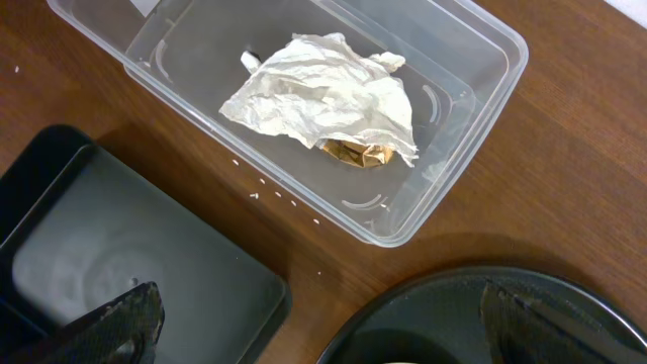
(1) Tell me the distance from the camera to pixel x=137, y=320. Give it in centimetres. A rough figure will do.
Solution: around 8cm
(2) Quick one: depth of pixel x=363, y=152? Give it in centimetres. A rough figure will do.
Solution: around 30cm
(3) Point to the brown-and-gold wrapper scrap, then give the depth in centimetres.
Solution: x=360, y=153, 30cm
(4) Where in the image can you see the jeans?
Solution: jeans not visible
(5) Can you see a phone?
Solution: no
